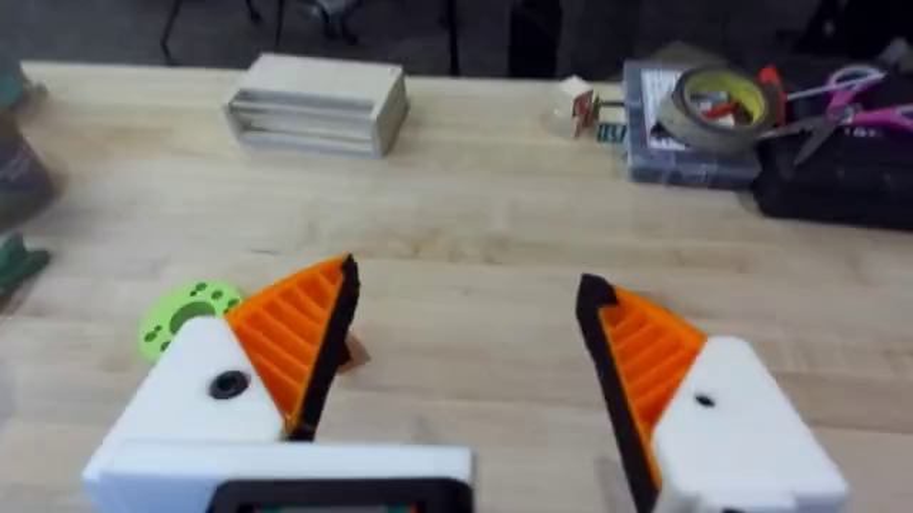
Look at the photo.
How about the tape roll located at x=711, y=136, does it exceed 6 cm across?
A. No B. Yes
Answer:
B. Yes
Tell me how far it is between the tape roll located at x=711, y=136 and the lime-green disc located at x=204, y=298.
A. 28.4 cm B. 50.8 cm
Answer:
B. 50.8 cm
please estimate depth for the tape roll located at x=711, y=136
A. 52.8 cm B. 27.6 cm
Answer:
A. 52.8 cm
